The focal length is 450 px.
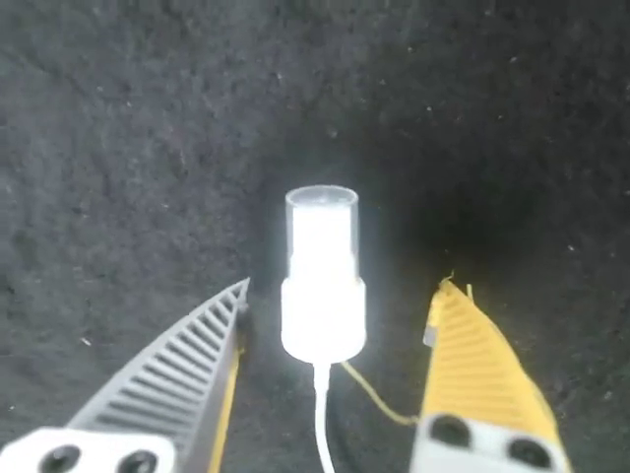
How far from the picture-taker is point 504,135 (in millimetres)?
112

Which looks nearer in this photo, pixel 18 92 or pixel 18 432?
pixel 18 92

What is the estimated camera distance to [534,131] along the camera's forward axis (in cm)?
11.1

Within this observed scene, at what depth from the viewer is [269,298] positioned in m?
0.131

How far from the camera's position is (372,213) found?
0.120 meters

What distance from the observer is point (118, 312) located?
134 millimetres

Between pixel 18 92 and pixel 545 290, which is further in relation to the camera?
pixel 545 290

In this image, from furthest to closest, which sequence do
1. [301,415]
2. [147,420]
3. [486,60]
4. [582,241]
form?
[301,415]
[582,241]
[486,60]
[147,420]

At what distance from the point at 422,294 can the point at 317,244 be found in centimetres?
4.5

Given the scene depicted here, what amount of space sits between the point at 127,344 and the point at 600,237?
14.1cm

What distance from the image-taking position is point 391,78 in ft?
0.348

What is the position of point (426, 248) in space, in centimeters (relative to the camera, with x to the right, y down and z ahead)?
(3.4, 0.5, 12.5)

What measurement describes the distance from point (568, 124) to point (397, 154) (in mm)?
42

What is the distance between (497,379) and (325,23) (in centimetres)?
8.4

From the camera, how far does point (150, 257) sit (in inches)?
4.97

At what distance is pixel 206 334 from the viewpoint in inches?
4.08

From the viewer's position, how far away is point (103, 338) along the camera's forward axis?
13.8 centimetres

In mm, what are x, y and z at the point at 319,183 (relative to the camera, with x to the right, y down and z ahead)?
(4, -12, 117)

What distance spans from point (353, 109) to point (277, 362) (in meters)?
0.080

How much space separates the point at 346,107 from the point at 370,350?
74 mm

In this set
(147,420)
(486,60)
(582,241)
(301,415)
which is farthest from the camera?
(301,415)

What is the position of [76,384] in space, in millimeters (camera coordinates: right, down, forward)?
(-73, 50, 145)
